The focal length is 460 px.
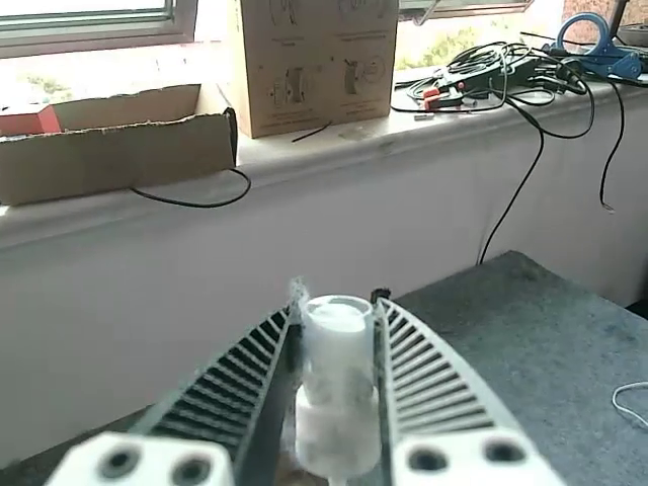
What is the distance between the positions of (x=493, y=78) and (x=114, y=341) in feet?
1.93

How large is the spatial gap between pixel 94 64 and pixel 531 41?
0.77 m

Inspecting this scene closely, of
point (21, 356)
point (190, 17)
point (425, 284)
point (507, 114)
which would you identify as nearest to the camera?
point (21, 356)

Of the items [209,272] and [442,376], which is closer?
[442,376]

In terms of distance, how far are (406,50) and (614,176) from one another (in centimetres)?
56.5

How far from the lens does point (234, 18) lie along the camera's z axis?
0.46m

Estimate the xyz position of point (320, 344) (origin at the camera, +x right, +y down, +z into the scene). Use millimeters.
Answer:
(-1, 28, 123)

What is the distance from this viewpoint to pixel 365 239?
0.60 meters

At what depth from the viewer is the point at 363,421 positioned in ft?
0.42

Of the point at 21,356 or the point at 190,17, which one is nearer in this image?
the point at 21,356

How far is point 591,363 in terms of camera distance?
55.4 centimetres

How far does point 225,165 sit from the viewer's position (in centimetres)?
39.3

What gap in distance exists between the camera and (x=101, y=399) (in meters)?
0.48

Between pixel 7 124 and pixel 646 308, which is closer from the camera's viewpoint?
pixel 7 124

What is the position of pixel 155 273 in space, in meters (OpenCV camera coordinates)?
(-0.169, 0.031, 0.459)

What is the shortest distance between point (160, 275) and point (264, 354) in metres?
0.38

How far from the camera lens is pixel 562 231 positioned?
85.4 cm

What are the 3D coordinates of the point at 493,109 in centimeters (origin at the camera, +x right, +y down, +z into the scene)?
(22.2, -17.4, 60.0)

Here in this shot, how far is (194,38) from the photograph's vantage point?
33.36 inches

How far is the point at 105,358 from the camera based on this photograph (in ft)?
1.53

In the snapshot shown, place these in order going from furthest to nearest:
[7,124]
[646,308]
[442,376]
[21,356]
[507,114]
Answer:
[646,308] > [507,114] > [21,356] > [7,124] > [442,376]

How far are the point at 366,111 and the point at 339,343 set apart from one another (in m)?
0.48

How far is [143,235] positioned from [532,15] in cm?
135.2
